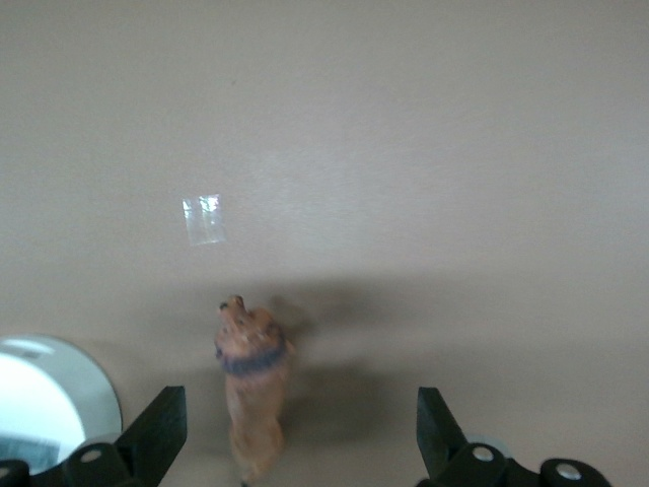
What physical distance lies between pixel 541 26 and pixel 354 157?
5.69 inches

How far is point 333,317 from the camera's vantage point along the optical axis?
0.25 metres

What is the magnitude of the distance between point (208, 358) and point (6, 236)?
0.15m

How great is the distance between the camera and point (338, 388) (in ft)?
0.82

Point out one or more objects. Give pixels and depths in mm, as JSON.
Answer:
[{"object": "lion statue", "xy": [251, 397], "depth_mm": 195}]

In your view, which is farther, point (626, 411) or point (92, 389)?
point (626, 411)

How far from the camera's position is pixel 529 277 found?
0.25 meters

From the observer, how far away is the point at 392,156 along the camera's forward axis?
246 mm

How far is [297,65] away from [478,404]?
0.24 meters

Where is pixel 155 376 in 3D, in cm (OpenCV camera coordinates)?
(-10.8, 8.1, 24.6)

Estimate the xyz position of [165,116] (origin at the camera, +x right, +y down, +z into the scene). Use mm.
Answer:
(-100, -82, 242)

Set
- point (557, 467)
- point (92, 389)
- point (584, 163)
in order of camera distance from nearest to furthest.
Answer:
point (557, 467) → point (92, 389) → point (584, 163)

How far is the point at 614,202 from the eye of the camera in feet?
0.82

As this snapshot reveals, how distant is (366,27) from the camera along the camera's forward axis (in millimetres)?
244

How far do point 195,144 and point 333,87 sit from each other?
0.09 meters

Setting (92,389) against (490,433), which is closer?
(92,389)

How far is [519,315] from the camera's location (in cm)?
25.0

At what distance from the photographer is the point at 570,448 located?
252 mm
